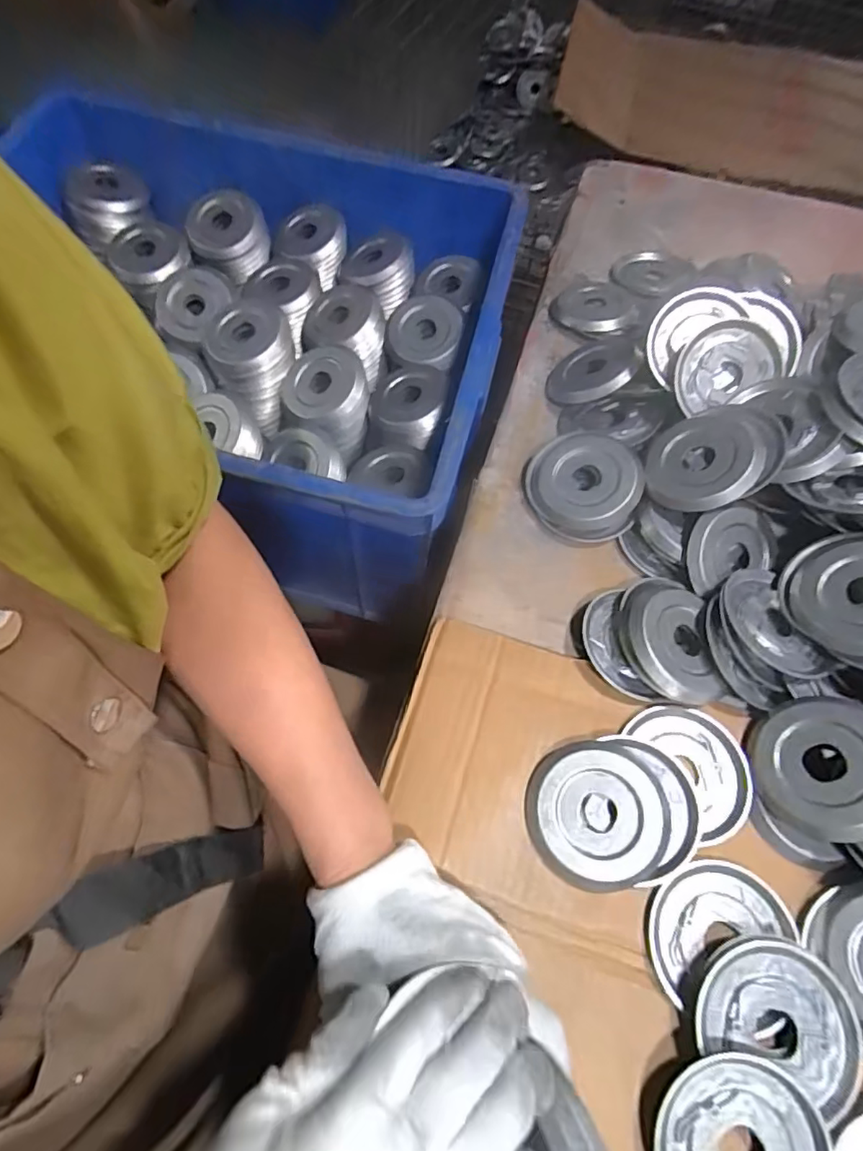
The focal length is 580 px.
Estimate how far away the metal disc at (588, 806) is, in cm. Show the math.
Edges: (597, 741), (597, 892)
Actual span ~ 9.4 cm
Span in pixels = 892 - 741 = 151 px
Distance from the camera = focal length * actual span / span in pixels = 580 * 9.4 / 151 = 36.1 cm
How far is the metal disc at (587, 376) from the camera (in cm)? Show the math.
Edges: (546, 397), (638, 351)
Actual span ~ 9.3 cm
Span in pixels = sqrt((638 - 546)**2 + (397 - 351)**2) = 103 px
Distance from the camera = focal length * actual span / span in pixels = 580 * 9.3 / 103 = 52.4 cm
